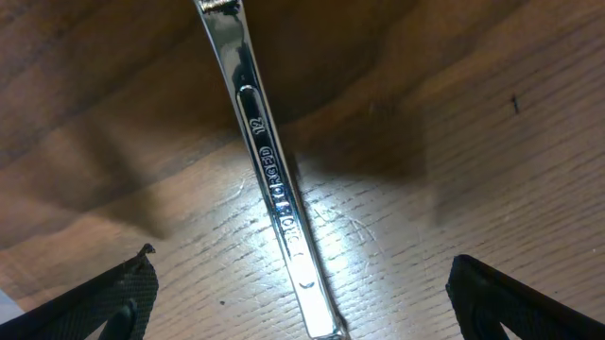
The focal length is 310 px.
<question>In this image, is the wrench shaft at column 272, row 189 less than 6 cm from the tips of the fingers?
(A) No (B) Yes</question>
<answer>B</answer>
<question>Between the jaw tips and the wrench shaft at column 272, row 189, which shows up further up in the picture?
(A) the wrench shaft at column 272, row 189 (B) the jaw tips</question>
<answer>A</answer>
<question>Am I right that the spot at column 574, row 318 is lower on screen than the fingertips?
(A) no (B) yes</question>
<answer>B</answer>
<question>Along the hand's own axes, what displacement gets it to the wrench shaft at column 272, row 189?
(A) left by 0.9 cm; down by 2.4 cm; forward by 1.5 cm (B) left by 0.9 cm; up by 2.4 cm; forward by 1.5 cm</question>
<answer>B</answer>
